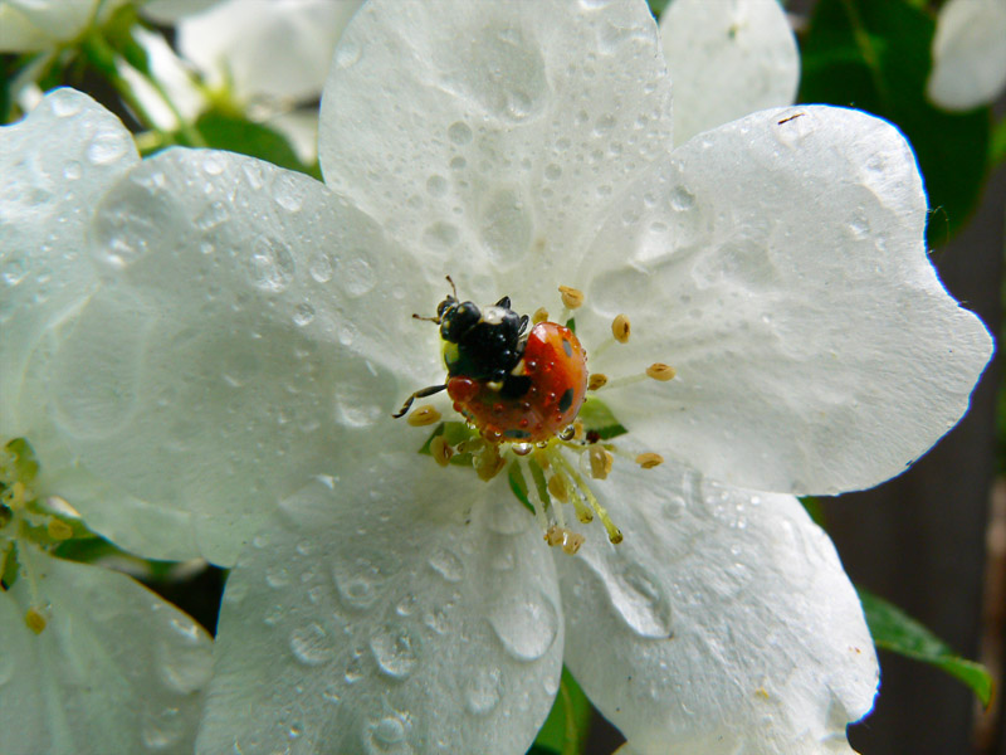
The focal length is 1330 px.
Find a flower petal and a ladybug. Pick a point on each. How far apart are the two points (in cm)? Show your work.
Flower petal: pixel (785, 306), depth ≈ 5.3 cm
Ladybug: pixel (507, 370), depth ≈ 5.2 cm
Difference across the image ≈ 1.1 cm
Depth difference = 5.3 - 5.2 = 0.1 cm
Distance = √(difference across the image² + depth difference²) = √(1.1² + 0.1²) = 1.1 cm
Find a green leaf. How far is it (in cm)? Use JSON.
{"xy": [921, 644], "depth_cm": 7.0}
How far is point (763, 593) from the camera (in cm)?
5.3
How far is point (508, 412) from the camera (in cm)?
5.3
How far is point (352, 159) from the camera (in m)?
0.050
